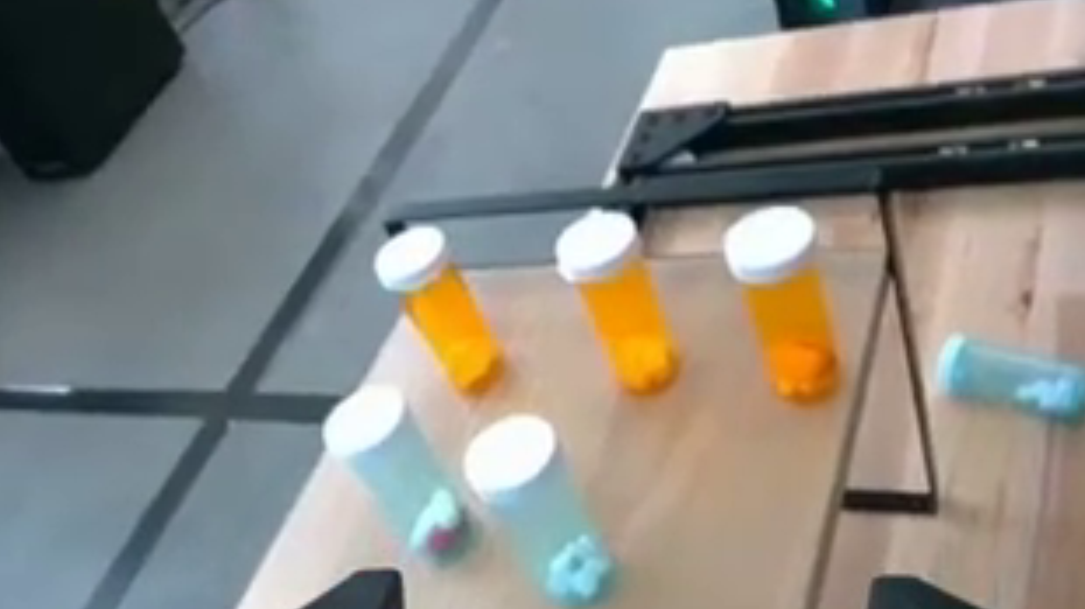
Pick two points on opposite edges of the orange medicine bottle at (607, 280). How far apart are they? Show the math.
Real span ≈ 6.5 cm
Endpoints: (586, 214), (644, 393)
Apparent span = sqrt((644 - 586)^2 + (393 - 214)^2) = 188 px
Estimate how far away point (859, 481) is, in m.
0.517
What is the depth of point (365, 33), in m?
3.230
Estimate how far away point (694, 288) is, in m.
0.416
